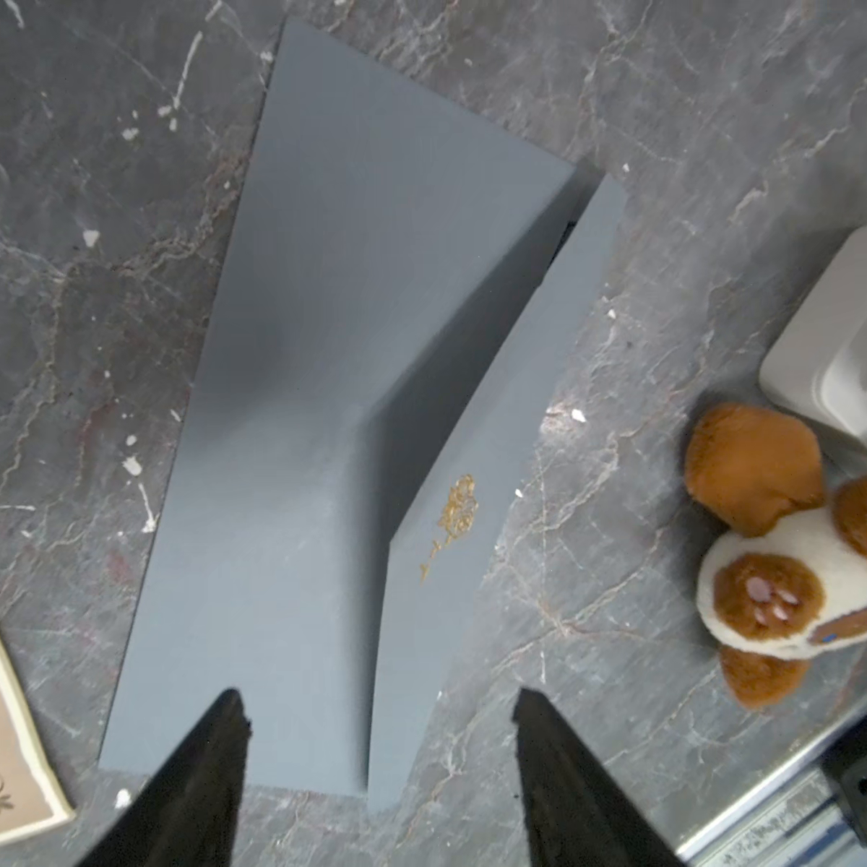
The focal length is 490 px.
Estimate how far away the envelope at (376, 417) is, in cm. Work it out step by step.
True size ≈ 21.9 cm
Edges: (283, 786), (456, 105)
Size in the image = √((456 - 283)² + (786 - 105)²) = 703 px
Depth = focal length × true size / size in the image = 490 × 21.9 / 703 = 15.3 cm
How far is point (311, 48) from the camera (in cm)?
12.5
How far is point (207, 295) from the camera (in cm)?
13.6
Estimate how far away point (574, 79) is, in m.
0.140
